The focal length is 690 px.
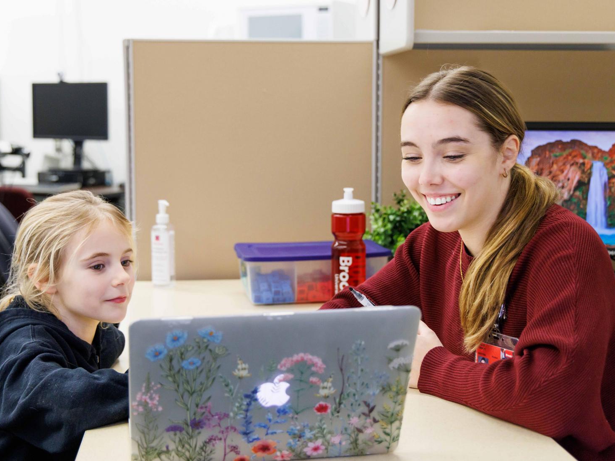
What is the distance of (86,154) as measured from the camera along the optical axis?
4715 mm

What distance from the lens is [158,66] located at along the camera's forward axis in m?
1.69

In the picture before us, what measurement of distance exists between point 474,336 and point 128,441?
0.52 m

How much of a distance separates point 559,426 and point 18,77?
190 inches

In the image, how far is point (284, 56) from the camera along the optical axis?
5.64 feet

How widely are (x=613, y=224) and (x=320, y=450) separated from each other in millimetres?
1225

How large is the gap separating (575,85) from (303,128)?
71cm

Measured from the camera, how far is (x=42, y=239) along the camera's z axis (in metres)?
1.07

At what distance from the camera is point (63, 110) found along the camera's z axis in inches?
167

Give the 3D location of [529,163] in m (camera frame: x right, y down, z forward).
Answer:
(0.54, -0.16, 1.67)

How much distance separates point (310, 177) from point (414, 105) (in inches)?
28.6

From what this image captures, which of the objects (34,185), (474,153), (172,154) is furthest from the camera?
(34,185)

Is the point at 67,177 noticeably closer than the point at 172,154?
No

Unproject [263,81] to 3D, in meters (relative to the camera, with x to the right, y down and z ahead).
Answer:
(-0.11, -0.37, 1.72)

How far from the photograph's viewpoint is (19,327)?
0.97 meters

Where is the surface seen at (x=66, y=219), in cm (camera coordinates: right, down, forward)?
(-38, -2, 107)

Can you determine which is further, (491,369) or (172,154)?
(172,154)

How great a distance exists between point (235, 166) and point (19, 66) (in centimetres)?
374

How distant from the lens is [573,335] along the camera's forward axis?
33.5 inches

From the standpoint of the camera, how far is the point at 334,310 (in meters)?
0.68

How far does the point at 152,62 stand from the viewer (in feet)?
5.55

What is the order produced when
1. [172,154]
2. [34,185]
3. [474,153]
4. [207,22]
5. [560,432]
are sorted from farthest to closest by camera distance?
[207,22], [34,185], [172,154], [474,153], [560,432]

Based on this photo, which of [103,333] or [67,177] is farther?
[67,177]
